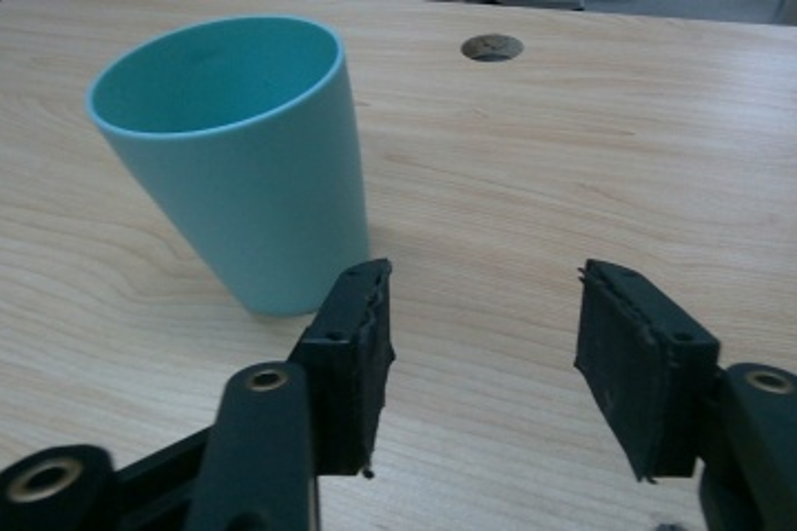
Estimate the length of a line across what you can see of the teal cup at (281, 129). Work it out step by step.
True span ~ 7.9 cm
Opposite edges: (173, 220), (346, 75)
Span in pixels = sqrt((346 - 173)**2 + (220 - 75)**2) = 226 px
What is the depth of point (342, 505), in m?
0.16
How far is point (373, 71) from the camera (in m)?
0.37
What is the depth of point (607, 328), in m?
0.09
